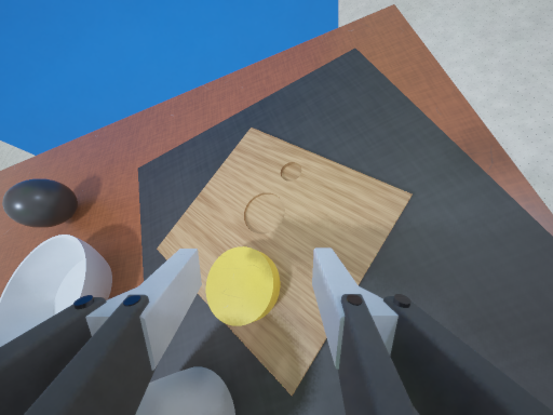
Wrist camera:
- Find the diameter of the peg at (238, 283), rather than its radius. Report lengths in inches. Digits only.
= 2.0
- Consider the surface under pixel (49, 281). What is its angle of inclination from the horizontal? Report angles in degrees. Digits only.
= 59
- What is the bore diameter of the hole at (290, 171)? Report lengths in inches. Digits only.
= 0.7
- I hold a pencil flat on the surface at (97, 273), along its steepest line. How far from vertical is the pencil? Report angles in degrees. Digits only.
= 24
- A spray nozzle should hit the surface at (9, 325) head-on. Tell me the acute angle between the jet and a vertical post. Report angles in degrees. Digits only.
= 71
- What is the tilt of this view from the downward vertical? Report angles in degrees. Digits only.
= 27
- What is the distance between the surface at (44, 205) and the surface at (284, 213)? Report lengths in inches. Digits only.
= 10.3
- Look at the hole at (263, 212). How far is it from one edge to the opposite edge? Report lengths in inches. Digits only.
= 1.4
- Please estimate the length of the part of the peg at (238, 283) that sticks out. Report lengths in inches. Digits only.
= 0.6
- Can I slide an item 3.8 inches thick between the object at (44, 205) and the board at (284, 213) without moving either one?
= Yes.
